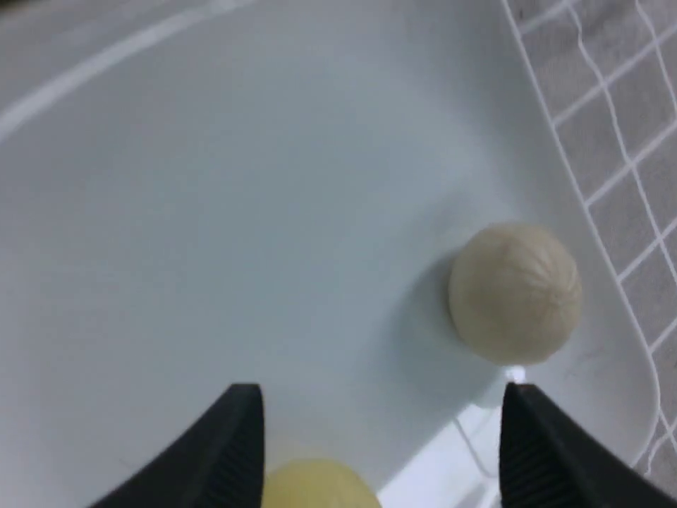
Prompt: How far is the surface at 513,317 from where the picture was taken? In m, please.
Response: 0.199 m

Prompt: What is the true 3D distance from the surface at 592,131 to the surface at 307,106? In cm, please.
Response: 14.8 cm

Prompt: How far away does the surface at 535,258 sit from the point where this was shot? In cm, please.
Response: 21.0 cm

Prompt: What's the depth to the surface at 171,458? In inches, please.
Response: 3.5 in

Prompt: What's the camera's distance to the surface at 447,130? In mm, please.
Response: 235 mm

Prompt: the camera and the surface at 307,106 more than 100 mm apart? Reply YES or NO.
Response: YES

